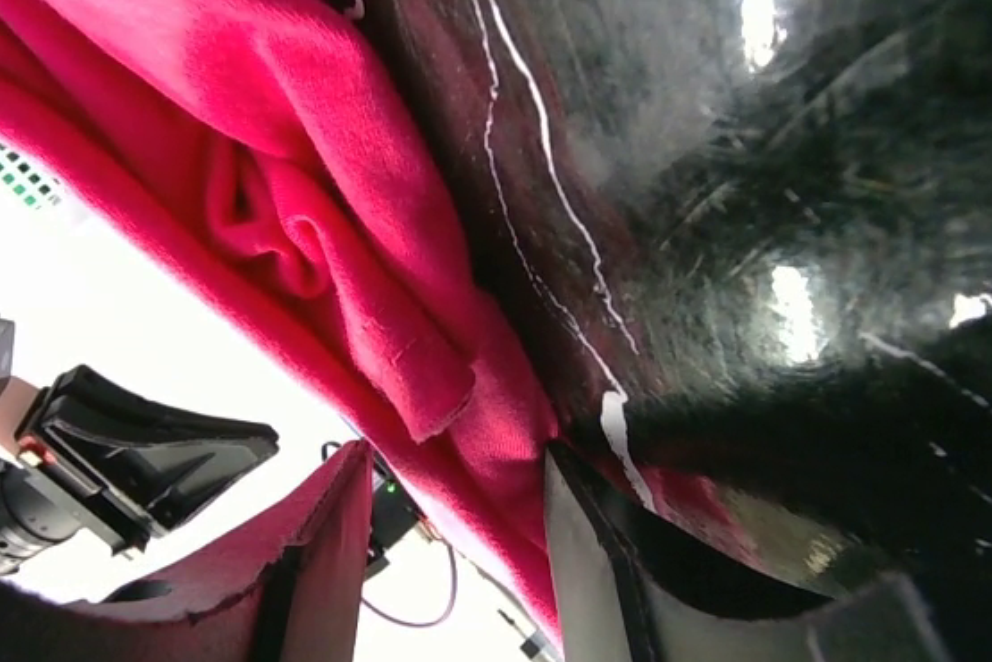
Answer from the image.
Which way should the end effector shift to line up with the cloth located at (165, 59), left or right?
left

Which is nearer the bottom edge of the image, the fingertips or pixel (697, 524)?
pixel (697, 524)

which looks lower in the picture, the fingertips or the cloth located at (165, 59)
the fingertips

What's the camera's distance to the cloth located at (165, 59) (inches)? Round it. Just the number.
4

